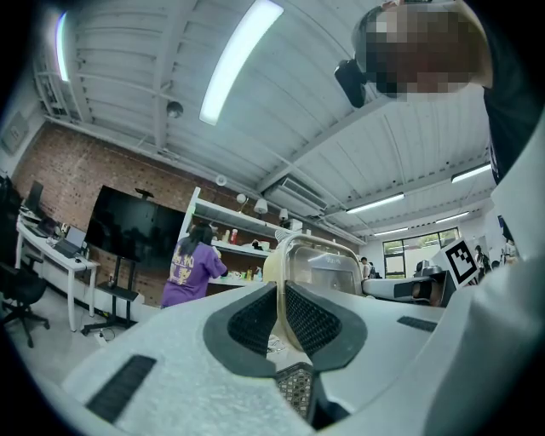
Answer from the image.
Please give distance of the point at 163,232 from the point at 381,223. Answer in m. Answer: 5.26 m
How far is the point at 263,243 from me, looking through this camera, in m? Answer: 1.94 m
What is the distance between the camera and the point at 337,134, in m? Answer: 1.23 m
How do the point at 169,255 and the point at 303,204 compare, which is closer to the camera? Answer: The point at 169,255
